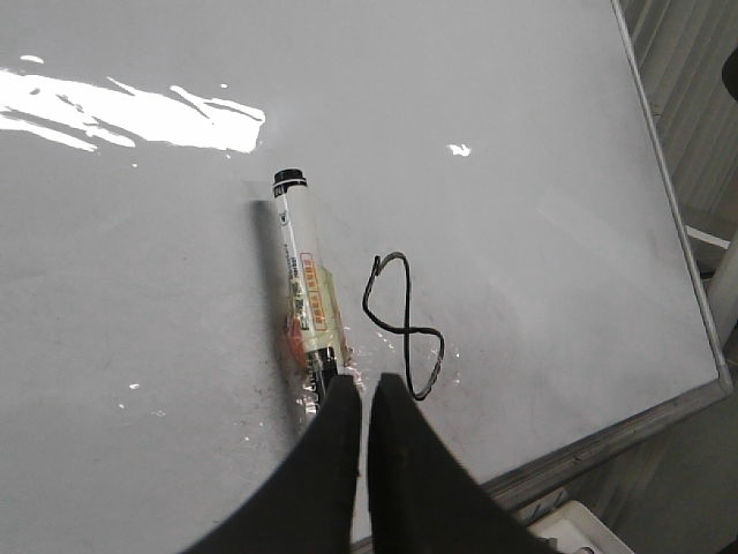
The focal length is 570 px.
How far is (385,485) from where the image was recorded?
83 millimetres

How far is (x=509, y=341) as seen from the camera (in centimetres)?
36.5

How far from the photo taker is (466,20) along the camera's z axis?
422mm

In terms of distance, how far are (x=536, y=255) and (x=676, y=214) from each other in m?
0.305

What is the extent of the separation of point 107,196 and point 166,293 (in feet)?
0.137

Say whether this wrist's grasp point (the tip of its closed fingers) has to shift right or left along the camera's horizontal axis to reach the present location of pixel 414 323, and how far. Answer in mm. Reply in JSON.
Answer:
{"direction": "right", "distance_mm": 25}

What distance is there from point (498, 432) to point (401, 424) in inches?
10.49

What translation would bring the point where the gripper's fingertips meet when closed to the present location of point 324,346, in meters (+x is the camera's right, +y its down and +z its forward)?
(-0.018, 0.005, 0.118)

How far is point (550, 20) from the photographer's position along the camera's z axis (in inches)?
20.67

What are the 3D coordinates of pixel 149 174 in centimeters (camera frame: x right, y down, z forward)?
(-8.7, -3.1, 22.6)

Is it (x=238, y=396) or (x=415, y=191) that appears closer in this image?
(x=238, y=396)

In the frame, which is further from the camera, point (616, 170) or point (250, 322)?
point (616, 170)

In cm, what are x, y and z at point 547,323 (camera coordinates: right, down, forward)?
(12.5, 4.9, 40.1)

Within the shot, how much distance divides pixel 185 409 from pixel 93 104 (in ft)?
0.394

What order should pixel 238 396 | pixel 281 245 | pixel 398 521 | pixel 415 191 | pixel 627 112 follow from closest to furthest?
pixel 398 521 → pixel 238 396 → pixel 281 245 → pixel 415 191 → pixel 627 112

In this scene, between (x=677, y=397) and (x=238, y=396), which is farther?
(x=677, y=397)

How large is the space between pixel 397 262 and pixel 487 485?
13.3cm

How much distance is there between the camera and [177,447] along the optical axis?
0.686ft

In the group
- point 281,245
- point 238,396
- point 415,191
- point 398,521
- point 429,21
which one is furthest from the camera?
point 429,21

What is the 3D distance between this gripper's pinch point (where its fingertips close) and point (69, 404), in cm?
12.4

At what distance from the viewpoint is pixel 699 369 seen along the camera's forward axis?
566mm

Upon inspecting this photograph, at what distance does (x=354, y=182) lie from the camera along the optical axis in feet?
0.994

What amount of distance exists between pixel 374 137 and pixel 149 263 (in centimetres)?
15.2

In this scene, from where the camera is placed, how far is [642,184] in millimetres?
586

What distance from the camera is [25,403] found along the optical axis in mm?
181

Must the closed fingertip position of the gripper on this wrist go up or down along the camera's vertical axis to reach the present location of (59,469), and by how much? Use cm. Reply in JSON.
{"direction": "down", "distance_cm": 3.6}

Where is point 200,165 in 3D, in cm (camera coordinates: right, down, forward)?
(-7.2, -3.7, 24.2)
